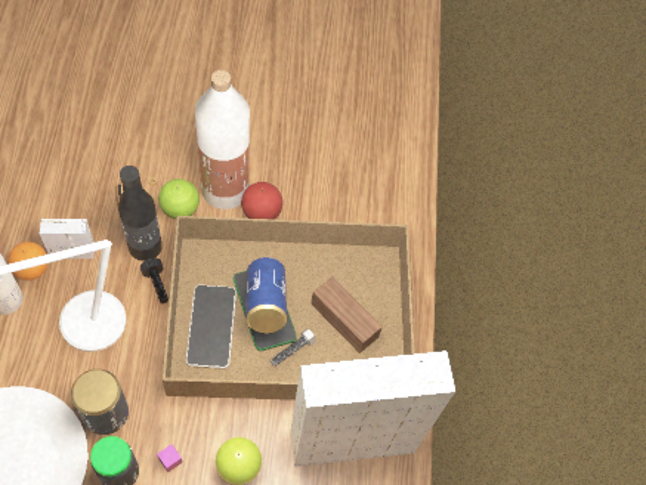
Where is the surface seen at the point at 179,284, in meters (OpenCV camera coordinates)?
(-0.251, 0.074, 1.460)

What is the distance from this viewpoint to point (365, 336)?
1.39 m

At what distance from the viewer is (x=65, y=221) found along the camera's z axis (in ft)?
4.61

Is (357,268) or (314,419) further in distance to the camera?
(357,268)

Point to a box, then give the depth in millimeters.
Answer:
(368, 407), 1098 millimeters

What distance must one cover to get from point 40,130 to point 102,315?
42.2 centimetres

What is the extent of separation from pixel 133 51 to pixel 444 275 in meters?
1.06

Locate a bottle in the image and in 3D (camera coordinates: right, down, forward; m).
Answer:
(223,142), at (-0.161, -0.161, 1.369)

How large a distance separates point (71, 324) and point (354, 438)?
518mm

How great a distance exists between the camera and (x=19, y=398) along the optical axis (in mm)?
1326

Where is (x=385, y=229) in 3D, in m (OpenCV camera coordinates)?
(0.108, -0.021, 1.480)

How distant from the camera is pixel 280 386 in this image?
132.1 cm

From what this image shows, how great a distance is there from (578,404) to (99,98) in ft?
4.60

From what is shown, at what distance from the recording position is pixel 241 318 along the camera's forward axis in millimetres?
1438

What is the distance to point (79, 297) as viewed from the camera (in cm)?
141.6

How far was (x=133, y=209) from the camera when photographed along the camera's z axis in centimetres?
134.5

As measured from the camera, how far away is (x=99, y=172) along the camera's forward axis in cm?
156.4

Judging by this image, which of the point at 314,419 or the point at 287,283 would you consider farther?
the point at 287,283
